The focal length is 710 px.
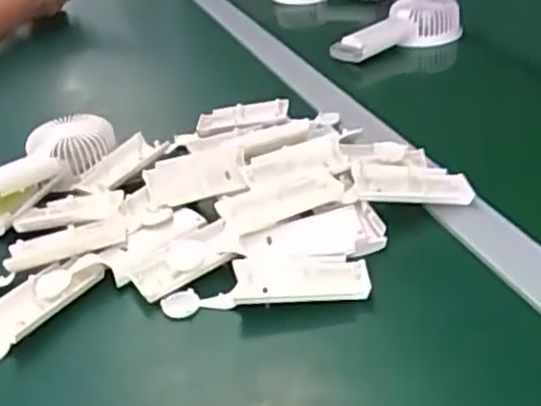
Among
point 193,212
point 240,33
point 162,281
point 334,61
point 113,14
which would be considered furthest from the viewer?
point 113,14

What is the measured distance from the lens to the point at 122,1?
111.2 centimetres

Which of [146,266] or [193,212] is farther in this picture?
[193,212]

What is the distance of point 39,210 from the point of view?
58.0 centimetres

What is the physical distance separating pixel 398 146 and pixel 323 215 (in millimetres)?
121

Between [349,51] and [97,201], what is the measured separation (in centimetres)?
38.0

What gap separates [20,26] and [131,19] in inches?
7.23

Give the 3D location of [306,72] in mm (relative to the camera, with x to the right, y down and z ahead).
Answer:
(42, -154, 847)

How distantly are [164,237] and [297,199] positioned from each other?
0.103 m

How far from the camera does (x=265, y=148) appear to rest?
1.925 ft

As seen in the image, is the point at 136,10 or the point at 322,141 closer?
the point at 322,141

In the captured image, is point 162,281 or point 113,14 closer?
point 162,281

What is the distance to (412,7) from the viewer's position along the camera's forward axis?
32.57 inches

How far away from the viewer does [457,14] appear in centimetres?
83.7

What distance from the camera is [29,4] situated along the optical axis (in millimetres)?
1161

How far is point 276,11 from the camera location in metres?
1.075

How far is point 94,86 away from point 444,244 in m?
0.703

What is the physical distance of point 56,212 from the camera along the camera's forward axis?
573mm

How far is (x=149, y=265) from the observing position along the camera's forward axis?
1.650 ft

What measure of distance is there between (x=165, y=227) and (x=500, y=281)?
0.789 feet

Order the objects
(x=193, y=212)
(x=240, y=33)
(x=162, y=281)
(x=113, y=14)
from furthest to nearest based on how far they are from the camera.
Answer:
(x=113, y=14)
(x=240, y=33)
(x=193, y=212)
(x=162, y=281)

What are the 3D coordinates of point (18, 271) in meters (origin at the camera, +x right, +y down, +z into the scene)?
(-0.182, 0.050, 0.507)

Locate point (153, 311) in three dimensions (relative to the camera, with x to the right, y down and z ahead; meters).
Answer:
(-0.079, 0.074, 0.478)
